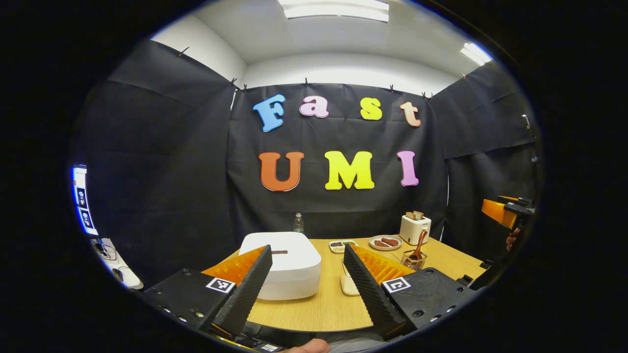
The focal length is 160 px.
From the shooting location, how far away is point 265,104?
3.474ft

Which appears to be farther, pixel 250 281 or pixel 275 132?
pixel 275 132

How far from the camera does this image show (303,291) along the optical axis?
31.7cm

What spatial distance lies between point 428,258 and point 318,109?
1224mm

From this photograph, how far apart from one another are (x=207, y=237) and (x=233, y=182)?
0.472m

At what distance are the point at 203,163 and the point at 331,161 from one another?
837 millimetres

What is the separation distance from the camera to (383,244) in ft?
2.283

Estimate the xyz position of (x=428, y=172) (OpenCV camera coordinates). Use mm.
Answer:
(850, -51, 925)

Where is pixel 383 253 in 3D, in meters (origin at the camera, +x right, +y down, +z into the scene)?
(0.337, 0.402, 0.610)

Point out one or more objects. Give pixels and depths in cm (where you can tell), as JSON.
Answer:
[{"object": "button", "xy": [279, 252], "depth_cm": 37.4}, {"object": "worktop", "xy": [319, 309]}]

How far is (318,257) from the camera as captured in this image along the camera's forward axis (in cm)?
36.0

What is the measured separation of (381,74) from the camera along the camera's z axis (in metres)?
1.086

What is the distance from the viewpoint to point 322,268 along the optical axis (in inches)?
20.90

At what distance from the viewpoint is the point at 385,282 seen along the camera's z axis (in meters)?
0.066

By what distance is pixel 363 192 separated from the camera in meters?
1.014

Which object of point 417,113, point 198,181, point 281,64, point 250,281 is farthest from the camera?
point 281,64

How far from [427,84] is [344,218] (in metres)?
1.760

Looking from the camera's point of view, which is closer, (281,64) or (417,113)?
(417,113)
